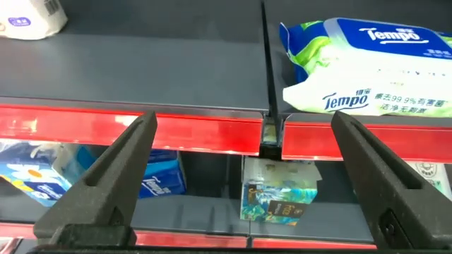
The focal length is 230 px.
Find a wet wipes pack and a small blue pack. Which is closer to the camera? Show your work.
Wet wipes pack: at (367, 56), depth ≈ 20.1 cm
Small blue pack: at (159, 176), depth ≈ 56.2 cm
Depths: 20.1 < 56.2
Answer: wet wipes pack
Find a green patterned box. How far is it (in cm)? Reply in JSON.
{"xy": [275, 197], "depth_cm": 46.7}
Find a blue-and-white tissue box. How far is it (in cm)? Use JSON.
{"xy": [28, 176], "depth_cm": 49.5}
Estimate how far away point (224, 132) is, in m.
0.24
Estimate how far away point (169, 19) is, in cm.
38.8
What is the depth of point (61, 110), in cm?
24.8
